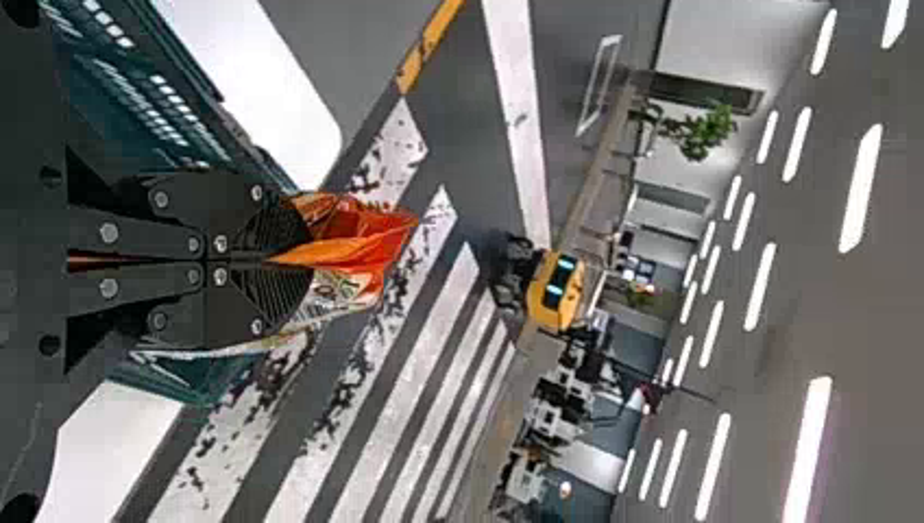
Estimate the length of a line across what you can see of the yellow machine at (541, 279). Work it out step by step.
Real size ≈ 64.5 cm
Opposite edges: (528, 315), (552, 251)
Size in pixels = √((552 - 528)² + (315 - 251)²) = 68 px
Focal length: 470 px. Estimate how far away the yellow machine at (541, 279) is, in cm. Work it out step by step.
Depth = focal length × real size / size in pixels = 470 × 64.5 / 68 = 445.8 cm
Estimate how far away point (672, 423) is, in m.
9.040
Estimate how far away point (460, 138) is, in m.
2.842
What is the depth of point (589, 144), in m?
6.555
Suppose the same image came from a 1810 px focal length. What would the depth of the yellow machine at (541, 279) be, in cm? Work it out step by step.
Depth = focal length × real size / size in pixels = 1810 × 64.5 / 68 = 1716.8 cm
